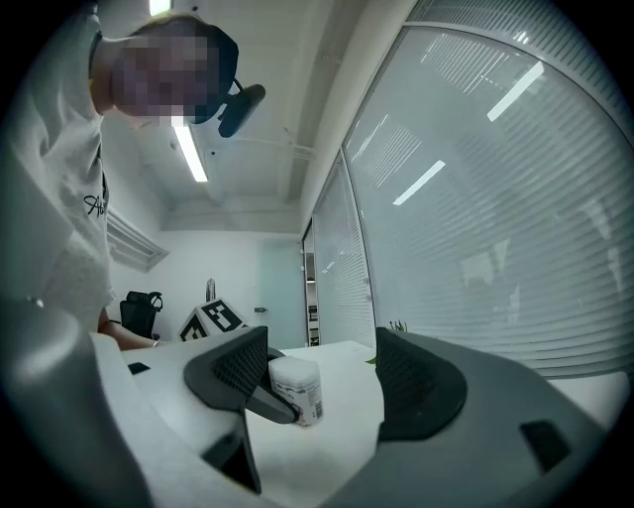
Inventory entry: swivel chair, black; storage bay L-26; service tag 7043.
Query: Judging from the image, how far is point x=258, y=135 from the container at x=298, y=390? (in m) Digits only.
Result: 2.75
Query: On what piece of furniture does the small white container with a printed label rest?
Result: The small white container rests on the white table.
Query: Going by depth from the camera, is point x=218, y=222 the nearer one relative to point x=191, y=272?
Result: No
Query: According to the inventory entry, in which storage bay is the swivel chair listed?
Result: The swivel chair is listed in storage bay L-26.
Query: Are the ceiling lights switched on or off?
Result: The ceiling lights are switched on.
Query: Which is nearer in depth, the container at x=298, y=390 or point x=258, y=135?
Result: container at x=298, y=390
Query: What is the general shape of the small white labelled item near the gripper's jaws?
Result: It is roughly cylindrical.
